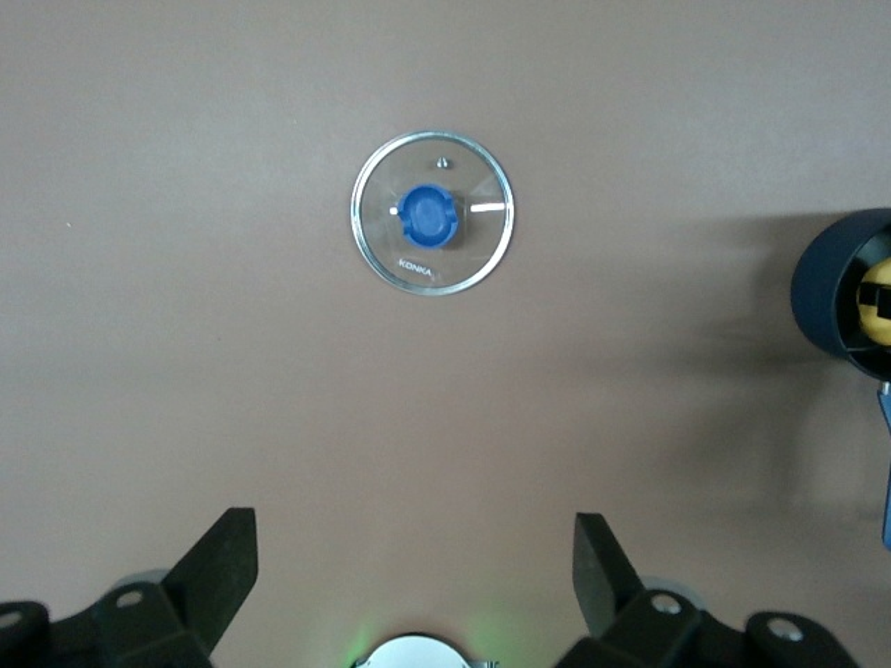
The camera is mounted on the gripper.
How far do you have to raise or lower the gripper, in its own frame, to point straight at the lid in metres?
Up 0.153 m
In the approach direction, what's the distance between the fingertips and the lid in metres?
0.375 m
